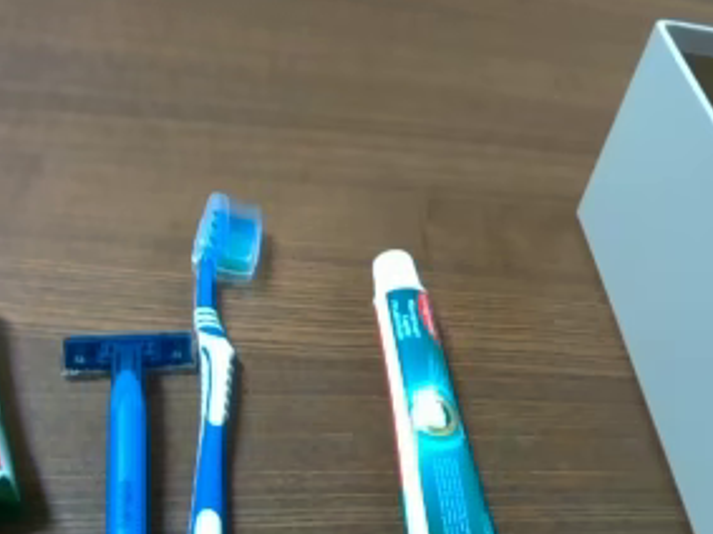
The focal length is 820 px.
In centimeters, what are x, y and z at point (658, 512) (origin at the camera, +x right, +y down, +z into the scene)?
(10.4, 8.5, 26.7)

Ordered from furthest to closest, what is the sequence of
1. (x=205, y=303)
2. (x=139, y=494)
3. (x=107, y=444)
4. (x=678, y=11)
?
(x=678, y=11) > (x=205, y=303) > (x=107, y=444) > (x=139, y=494)

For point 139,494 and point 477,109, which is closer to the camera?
point 139,494

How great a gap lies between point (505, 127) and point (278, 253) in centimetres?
16.0

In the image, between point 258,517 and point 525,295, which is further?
point 525,295

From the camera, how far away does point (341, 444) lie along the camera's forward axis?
0.27 metres

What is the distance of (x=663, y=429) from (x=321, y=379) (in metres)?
0.13

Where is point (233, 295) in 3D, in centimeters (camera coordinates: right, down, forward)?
(-4.5, 1.1, 31.9)

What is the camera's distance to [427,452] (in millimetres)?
257

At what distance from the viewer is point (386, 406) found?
28.8cm

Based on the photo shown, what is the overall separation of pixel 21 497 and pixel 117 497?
3.0 cm

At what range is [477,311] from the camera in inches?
12.96

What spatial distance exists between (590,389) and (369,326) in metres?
0.09

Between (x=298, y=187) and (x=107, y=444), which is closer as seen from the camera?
(x=107, y=444)

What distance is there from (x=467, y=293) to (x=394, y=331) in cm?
5.8

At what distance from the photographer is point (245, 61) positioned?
1.456 feet

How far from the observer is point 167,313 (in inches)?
12.15

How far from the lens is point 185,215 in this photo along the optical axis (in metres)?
0.35

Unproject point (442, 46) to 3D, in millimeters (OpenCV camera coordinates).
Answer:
(52, -130, 489)

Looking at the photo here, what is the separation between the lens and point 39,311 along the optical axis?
0.994ft

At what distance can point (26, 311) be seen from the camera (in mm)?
302

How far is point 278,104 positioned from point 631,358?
0.701ft

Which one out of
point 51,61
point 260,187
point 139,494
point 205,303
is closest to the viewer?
point 139,494
